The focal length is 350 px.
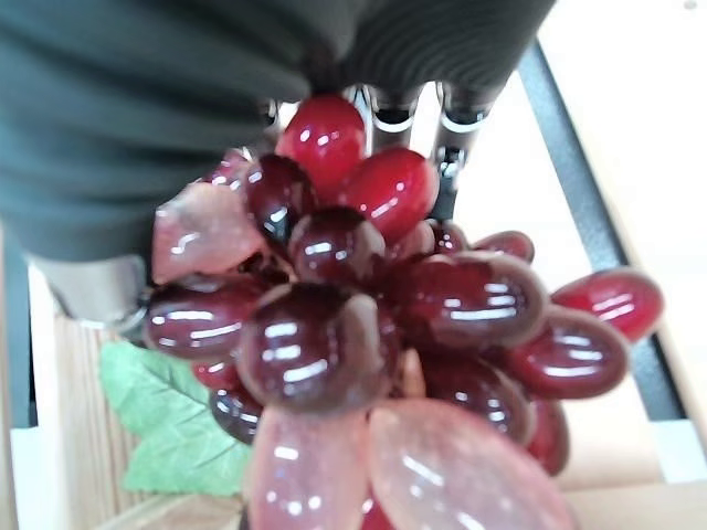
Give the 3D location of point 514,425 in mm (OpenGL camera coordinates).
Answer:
(35, -29, -69)

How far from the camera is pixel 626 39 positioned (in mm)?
159

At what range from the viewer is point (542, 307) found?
0.071 metres

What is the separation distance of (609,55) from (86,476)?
1.062ft

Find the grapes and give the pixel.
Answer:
[371, 320]

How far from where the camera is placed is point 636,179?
0.507 feet

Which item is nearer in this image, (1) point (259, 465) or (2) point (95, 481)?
(1) point (259, 465)

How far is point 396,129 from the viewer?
0.108 meters

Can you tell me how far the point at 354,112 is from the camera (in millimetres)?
97

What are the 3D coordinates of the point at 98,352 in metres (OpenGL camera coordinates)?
(-0.127, -0.039, -0.188)

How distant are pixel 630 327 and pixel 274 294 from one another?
88mm

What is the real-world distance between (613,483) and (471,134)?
14.9 cm

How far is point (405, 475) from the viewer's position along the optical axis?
0.063 m

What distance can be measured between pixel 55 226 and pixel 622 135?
21.1 cm

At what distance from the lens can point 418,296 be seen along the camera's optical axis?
2.93 inches

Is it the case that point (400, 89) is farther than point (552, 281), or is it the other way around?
point (552, 281)

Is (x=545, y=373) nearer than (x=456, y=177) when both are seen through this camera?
Yes

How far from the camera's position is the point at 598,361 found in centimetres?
7.2

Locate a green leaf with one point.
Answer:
(178,443)
